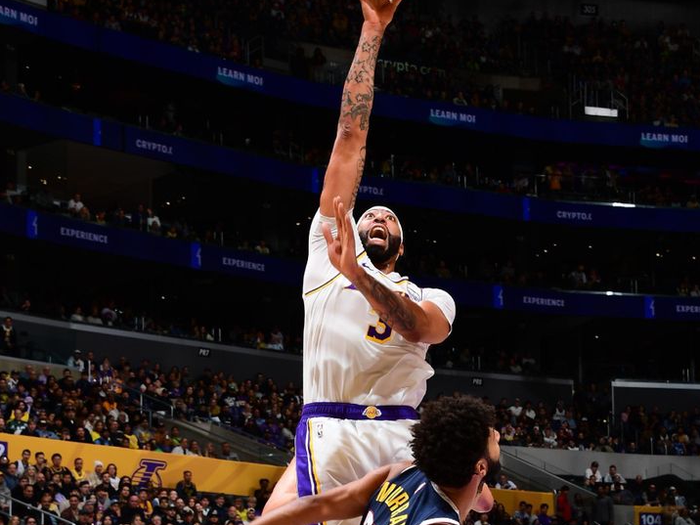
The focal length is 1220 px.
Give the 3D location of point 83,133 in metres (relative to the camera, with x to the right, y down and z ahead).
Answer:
(-6.81, -3.30, 31.39)

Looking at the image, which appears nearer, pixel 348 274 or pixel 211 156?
pixel 348 274

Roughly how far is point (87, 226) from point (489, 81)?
637 inches

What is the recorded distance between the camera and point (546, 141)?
3925 cm

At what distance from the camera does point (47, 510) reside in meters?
17.6

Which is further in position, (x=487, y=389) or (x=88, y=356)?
(x=487, y=389)

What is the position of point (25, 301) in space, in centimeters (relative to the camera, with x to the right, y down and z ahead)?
(-769, 93, 2913)

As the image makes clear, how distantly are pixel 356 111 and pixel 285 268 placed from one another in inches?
1131

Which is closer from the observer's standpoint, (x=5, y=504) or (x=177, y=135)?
(x=5, y=504)

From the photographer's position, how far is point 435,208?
37.1 meters

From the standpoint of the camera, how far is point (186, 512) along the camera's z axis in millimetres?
19677

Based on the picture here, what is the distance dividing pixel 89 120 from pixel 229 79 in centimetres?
468

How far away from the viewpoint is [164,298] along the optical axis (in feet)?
117

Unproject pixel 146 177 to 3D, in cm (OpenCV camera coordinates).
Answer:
(-590, -246, 3549)

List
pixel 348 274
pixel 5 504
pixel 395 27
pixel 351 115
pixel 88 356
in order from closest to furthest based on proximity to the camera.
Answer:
pixel 348 274, pixel 351 115, pixel 5 504, pixel 88 356, pixel 395 27

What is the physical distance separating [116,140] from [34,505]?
16.1 m

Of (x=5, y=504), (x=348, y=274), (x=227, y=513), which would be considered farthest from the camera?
(x=227, y=513)

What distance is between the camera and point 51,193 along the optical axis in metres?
33.7

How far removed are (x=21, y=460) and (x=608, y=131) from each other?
2521 cm

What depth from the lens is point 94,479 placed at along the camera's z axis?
66.2 feet

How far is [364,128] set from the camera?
6.20 meters

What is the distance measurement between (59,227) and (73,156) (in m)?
4.37

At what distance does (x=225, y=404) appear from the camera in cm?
2818
